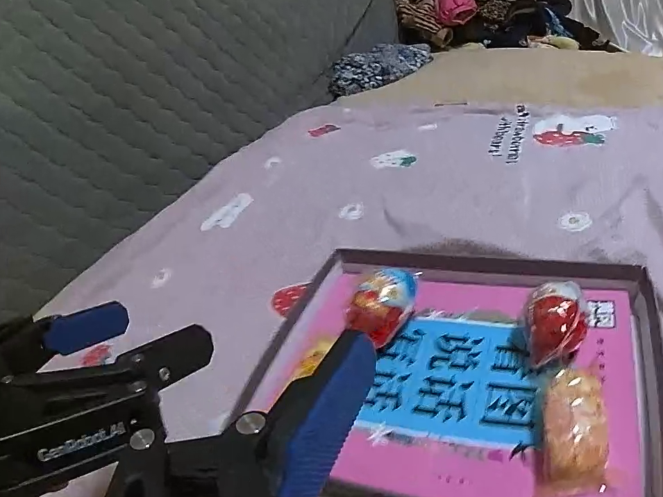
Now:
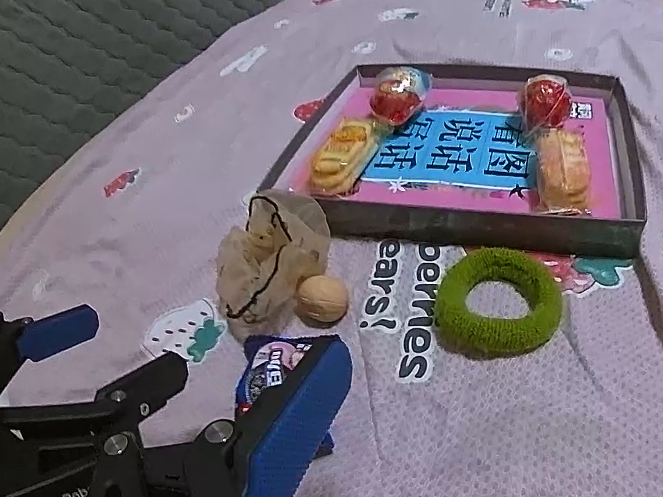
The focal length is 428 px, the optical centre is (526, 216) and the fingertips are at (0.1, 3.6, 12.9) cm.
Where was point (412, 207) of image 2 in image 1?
[390, 493]
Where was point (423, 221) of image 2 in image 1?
out of view
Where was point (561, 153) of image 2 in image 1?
[573, 412]
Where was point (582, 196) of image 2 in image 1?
[598, 470]
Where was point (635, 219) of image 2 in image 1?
out of view
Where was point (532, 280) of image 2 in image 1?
out of view
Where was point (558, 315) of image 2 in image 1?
out of view
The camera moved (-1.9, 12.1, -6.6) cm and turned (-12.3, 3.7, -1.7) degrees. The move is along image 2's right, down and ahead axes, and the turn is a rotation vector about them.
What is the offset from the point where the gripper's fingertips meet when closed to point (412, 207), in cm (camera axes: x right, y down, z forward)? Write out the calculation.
Match in image 1: (390, 493)
Lens distortion: too large to triangulate
Depth ≈ 29.4 cm
Right of the camera ≈ -8.0 cm
Down from the camera ≈ -0.6 cm
Offset = (right, down, depth) − fingertips = (-8.0, -0.6, 29.4) − (0.1, 3.6, 12.9) = (-8.1, -4.2, 16.5) cm
Between the fingers? no
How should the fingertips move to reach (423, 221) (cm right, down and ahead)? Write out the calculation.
Match in image 1: out of view, so can't triangulate
Depth ≈ 30.1 cm
Right of the camera = (x − centre x) × depth ÷ focal length = (423 − 526) × 30.1 ÷ 428 = -7.2 cm
Down from the camera = (y − centre y) × depth ÷ focal length = (221 − 216) × 30.1 ÷ 428 = 0.4 cm
Offset = (right, down, depth) − fingertips = (-7.2, 0.4, 30.1) − (0.1, 3.6, 12.9) = (-7.3, -3.2, 17.2) cm
Between the fingers? no
